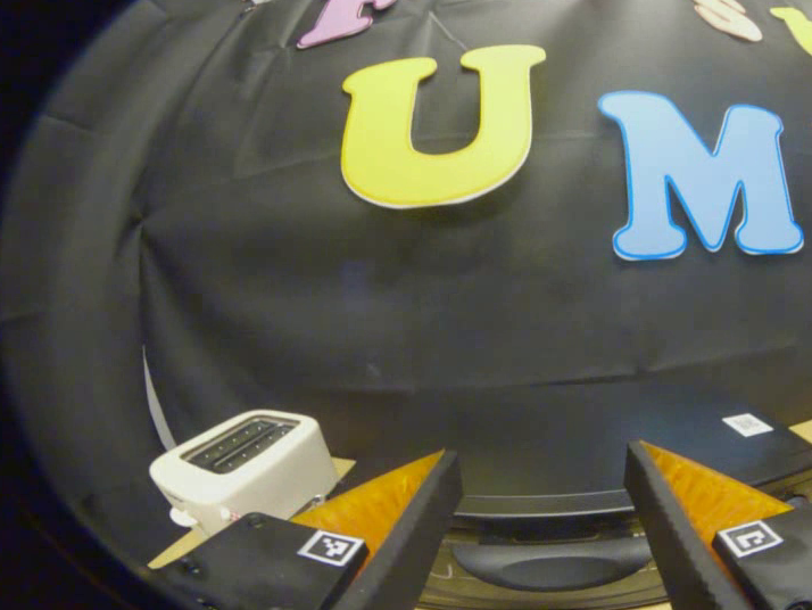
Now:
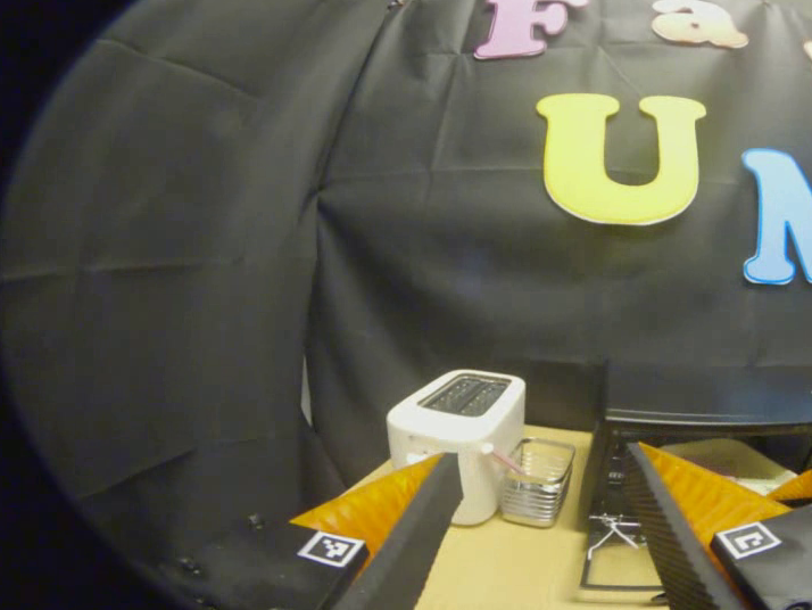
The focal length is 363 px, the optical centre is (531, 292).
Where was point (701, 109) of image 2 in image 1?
[539, 54]
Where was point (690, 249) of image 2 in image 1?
[538, 227]
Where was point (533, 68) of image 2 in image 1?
[354, 47]
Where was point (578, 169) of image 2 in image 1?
[379, 145]
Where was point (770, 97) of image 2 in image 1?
[638, 39]
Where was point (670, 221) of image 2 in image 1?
[500, 192]
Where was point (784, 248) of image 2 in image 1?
[667, 211]
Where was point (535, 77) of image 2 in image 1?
[354, 56]
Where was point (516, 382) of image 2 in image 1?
[306, 424]
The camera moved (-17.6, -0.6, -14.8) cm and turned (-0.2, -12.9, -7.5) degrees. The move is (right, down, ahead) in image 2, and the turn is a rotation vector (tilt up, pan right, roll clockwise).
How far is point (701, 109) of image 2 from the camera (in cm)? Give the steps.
Same point in image 1: (539, 54)
Lens distortion: too large to triangulate
Estimated depth ~ 62.9 cm
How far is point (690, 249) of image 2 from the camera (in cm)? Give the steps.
Same point in image 1: (538, 227)
Lens distortion: too large to triangulate
Estimated depth ~ 64.0 cm
